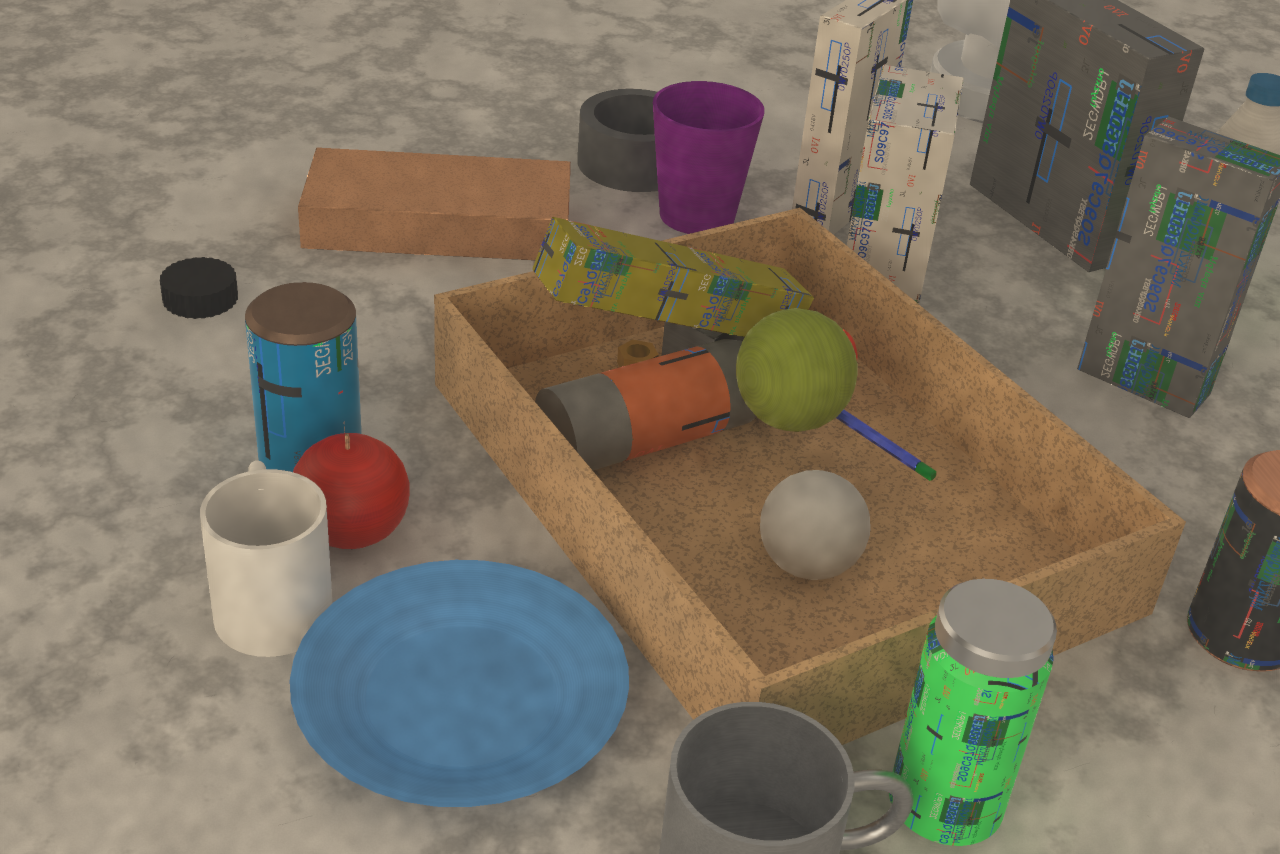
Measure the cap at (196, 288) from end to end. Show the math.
Actual size ≈ 5.4 cm
Opposite edges: (161, 288), (237, 288)
Apparent size = 237 − 161 = 76 px
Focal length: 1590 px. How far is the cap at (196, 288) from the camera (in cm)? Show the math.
Depth = focal length × actual size / apparent size = 1590 × 5.4 / 76 = 113.0 cm
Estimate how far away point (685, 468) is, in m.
1.05
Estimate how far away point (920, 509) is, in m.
1.04
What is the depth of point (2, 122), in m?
1.37
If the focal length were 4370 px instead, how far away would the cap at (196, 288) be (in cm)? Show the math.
Depth = focal length × actual size / apparent size = 4370 × 5.4 / 76 = 310.5 cm
